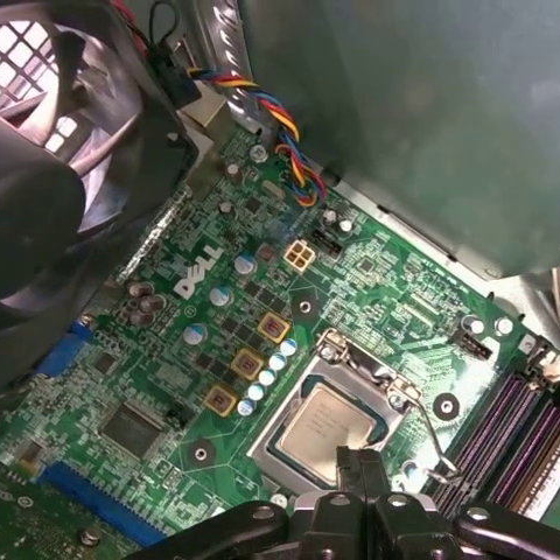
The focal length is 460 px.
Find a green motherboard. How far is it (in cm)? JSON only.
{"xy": [201, 358], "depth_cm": 19.5}
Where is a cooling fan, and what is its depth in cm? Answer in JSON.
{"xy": [48, 222], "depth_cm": 10.4}
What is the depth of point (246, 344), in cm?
19.7
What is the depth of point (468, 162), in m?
0.133
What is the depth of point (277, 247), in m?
0.201
